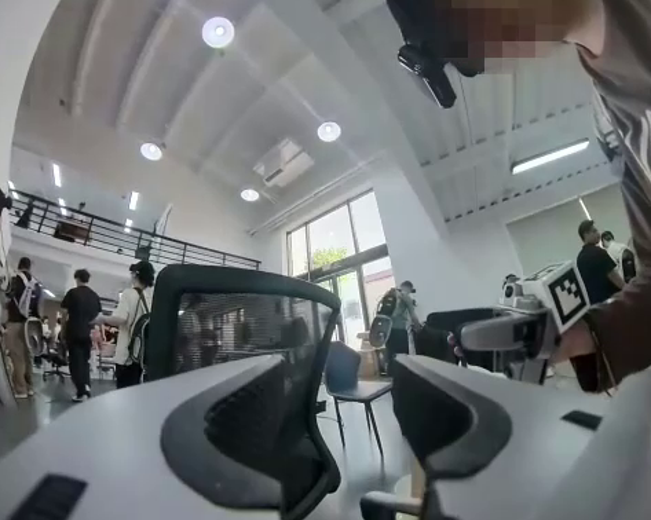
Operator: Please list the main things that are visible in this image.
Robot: Chairs, people, backpacks, ceiling lights, windows, a railing and a square black-and-white marker.
Operator: Please estimate how far the spot at pixel column 335, row 246 lies from the black chair @ column 240, row 318. [feet]
Robot: 18.2 ft
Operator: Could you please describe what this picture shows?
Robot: The picture shows a bright, high-ceilinged indoor space with a mesh-backed chair in the foreground, several people standing in the background, and a person on the right beside a device bearing a black-and-white marker.
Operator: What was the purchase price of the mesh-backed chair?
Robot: The price cannot be determined from the image.
Operator: Find the distance between the black chair @ column 240, row 318 and the camera. [feet]
Robot: 1.1 ft
